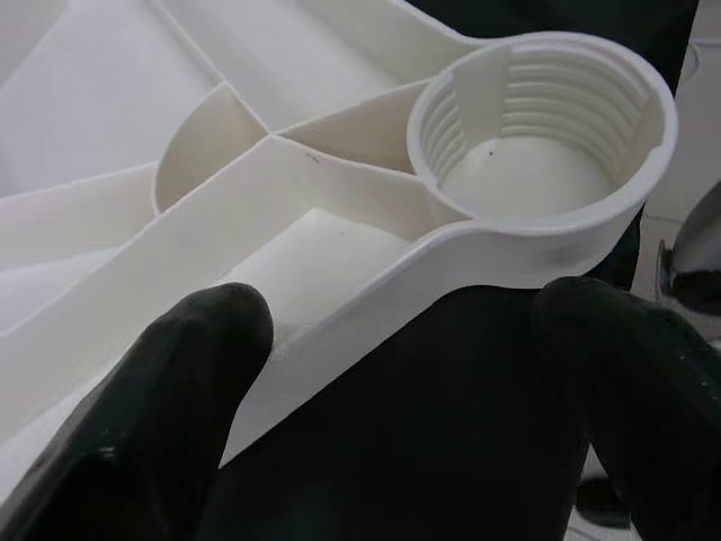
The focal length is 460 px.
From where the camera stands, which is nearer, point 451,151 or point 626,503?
point 626,503

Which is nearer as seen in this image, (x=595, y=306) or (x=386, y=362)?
(x=595, y=306)

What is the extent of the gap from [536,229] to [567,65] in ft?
0.145

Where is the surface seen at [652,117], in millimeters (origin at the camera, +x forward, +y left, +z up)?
(95, -61, 32)

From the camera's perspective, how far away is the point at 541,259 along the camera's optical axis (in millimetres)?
100

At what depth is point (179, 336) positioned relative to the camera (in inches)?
2.72

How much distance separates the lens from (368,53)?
0.155 meters

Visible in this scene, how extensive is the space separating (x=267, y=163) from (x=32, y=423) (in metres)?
0.100

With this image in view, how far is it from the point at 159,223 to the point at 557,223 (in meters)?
0.099

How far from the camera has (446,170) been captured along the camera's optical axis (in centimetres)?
13.2

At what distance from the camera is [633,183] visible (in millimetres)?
88

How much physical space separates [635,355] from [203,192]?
108mm

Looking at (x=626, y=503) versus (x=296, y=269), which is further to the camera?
(x=296, y=269)

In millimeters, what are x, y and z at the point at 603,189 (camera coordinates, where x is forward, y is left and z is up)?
(118, -62, 21)

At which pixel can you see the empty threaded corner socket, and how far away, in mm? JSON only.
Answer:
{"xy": [540, 125], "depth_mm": 127}

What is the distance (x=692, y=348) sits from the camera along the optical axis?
0.064 metres

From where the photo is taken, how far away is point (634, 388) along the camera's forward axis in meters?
0.066

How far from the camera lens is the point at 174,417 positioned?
0.060 m
